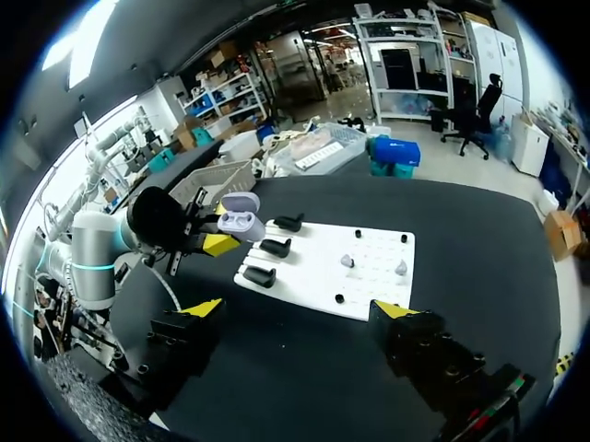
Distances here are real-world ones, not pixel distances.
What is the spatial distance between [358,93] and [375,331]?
18.690 feet

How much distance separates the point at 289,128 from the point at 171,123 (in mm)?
3120

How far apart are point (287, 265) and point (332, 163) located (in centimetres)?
51.6

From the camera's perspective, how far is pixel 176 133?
9.133ft

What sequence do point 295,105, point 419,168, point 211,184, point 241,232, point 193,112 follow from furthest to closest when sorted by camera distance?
point 295,105 → point 193,112 → point 419,168 → point 211,184 → point 241,232

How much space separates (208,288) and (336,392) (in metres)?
0.305

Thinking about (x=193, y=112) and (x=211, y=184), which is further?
(x=193, y=112)

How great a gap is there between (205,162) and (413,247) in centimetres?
146.8

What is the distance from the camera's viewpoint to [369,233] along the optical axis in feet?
1.062

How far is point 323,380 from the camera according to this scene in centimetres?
19.7

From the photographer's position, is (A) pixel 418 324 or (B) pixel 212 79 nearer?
(A) pixel 418 324

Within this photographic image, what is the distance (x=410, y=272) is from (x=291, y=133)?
133.0 cm

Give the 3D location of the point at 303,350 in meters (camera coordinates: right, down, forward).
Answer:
(0.007, 0.166, 0.234)

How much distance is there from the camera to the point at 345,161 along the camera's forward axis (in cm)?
73.9

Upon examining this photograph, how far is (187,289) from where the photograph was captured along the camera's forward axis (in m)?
0.370

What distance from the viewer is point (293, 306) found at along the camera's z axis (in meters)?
0.285

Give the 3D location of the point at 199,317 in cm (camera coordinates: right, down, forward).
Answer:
(-4.4, 3.8, 7.2)

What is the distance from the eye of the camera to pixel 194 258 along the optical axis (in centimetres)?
43.5

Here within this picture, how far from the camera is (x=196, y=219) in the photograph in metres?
0.239

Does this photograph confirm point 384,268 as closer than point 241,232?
No

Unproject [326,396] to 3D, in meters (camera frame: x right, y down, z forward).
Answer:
(0.036, 0.212, 0.180)

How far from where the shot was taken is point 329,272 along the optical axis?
0.298 metres

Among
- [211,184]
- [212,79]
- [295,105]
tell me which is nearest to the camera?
[211,184]
